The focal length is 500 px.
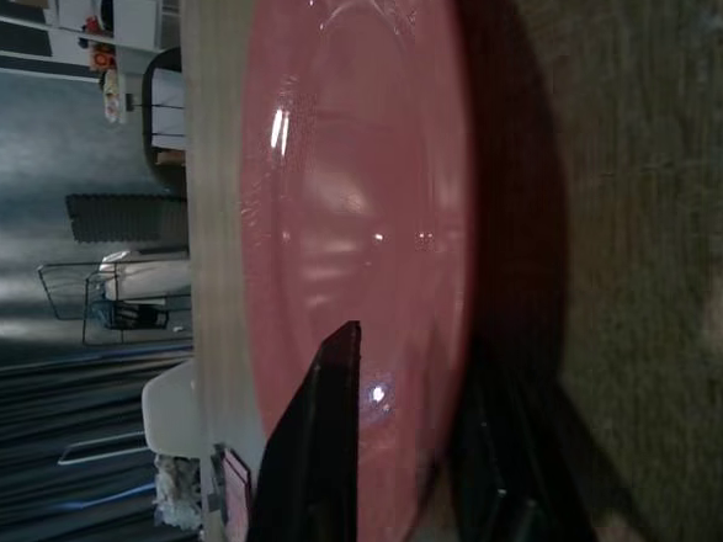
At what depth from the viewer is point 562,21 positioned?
0.277 feet

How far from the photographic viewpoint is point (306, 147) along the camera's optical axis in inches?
7.72

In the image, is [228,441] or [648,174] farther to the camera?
[228,441]

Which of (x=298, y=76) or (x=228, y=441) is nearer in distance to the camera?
(x=298, y=76)

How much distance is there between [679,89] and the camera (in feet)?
0.228

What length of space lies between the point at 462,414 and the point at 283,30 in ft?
0.553

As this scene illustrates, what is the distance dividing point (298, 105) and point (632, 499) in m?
0.171

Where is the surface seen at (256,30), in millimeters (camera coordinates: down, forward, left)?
(-100, 210, 43)

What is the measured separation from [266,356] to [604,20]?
0.620ft

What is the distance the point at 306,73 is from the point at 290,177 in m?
0.043

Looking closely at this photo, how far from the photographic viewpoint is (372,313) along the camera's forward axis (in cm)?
15.0

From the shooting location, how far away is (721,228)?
2.64 inches

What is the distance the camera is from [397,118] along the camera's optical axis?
13.1cm

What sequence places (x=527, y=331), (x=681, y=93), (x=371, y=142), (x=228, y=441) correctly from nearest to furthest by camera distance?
(x=681, y=93) → (x=527, y=331) → (x=371, y=142) → (x=228, y=441)

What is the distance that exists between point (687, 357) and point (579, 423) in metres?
0.024

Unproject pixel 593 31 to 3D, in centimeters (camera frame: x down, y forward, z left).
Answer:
(-3.8, 8.0, -3.7)

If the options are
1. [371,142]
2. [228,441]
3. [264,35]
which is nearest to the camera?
[371,142]

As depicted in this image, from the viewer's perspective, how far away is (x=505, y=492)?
0.216 ft

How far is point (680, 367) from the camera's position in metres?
0.074

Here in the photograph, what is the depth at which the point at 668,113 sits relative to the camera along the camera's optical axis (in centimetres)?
7.1

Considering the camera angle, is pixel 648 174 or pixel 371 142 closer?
pixel 648 174

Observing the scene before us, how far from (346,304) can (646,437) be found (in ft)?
0.339

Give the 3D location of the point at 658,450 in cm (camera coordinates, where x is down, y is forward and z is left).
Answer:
(2.8, 7.8, -4.6)
